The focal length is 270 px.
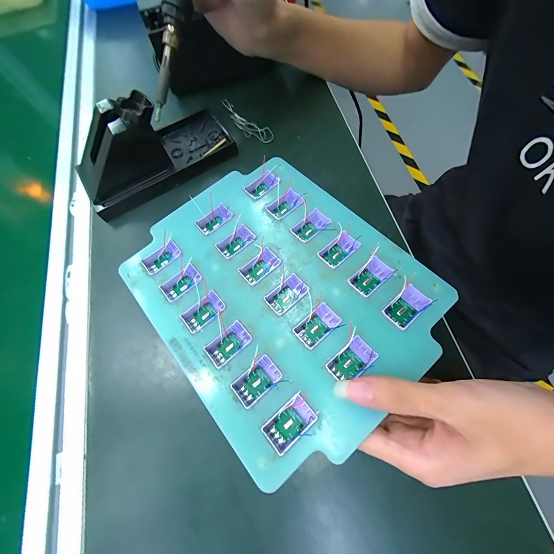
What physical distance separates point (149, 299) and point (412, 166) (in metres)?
1.30

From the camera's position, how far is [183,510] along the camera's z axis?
0.18 metres

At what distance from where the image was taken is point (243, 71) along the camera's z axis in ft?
1.12

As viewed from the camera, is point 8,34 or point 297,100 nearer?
point 297,100

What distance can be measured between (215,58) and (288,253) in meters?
0.27

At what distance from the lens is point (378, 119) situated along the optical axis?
4.277 feet

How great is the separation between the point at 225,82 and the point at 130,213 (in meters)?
0.21

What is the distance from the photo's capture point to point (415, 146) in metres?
1.15

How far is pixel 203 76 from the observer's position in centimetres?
31.5

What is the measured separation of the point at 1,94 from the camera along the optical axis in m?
0.73

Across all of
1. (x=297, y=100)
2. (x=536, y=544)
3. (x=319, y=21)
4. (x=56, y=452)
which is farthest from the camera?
(x=297, y=100)

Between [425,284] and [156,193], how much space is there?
0.27 metres

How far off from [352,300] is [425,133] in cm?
113.1

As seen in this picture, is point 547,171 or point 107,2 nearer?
point 547,171

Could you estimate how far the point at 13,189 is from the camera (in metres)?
1.01

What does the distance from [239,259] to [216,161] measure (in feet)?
0.46

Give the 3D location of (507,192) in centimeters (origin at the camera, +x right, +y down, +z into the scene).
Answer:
(23.9, -8.8, 27.5)

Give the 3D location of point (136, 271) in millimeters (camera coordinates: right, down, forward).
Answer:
(-116, -5, 219)

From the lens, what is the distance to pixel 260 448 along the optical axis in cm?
15.9

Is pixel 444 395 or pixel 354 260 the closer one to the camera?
pixel 444 395

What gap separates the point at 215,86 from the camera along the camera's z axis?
1.094ft

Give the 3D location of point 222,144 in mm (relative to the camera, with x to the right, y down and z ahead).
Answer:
(-60, -146, 291)

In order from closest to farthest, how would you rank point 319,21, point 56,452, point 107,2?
point 56,452, point 319,21, point 107,2
